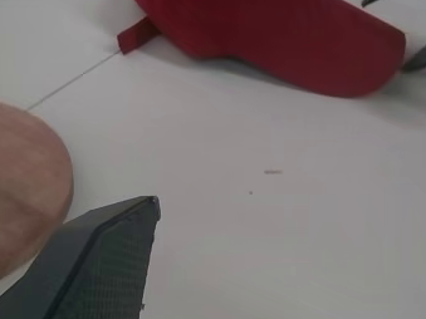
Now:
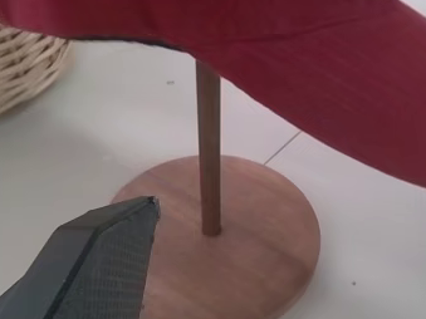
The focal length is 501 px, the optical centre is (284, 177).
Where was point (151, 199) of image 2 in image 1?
on the gripper
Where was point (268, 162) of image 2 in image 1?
[33, 107]
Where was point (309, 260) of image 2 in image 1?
[52, 210]
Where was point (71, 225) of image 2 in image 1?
on the gripper
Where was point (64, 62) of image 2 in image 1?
out of view
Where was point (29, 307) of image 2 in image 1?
on the gripper
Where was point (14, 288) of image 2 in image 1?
on the gripper
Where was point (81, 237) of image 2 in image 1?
on the gripper
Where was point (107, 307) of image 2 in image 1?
on the gripper
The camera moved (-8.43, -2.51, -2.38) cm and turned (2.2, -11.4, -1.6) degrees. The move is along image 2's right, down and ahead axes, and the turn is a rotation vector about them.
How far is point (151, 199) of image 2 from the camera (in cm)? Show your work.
Match in image 1: it moves with the camera, so can't triangulate
Estimated depth: about 9.9 cm
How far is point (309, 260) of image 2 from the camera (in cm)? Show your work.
Match in image 1: (52, 210)
Lens distortion: small
Without the rotation = (52, 210) rotated by (-2.2, 11.4, 1.6) degrees = (163, 222)
Parallax in x = 163 - 309 = -146 px
Pixels from centre = 163 - 284 = -121 px
Depth = (focal length * move right - pixels from centre * move ahead) / parallax = (501 * (-8.43) - (-121) * (-2.38)) / (-146) = (-4223.43 - 287.98) / (-146) = -4511.41 / (-146) = 30.9 cm
